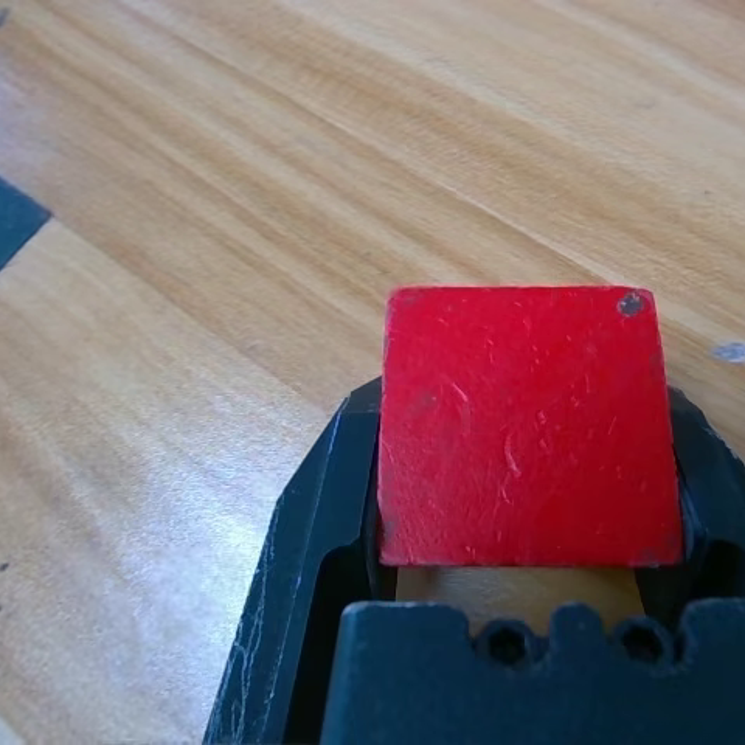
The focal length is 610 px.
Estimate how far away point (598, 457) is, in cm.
8.8
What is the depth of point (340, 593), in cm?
8.3
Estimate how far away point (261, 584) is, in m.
0.081
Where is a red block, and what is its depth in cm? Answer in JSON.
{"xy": [530, 422], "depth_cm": 9.0}
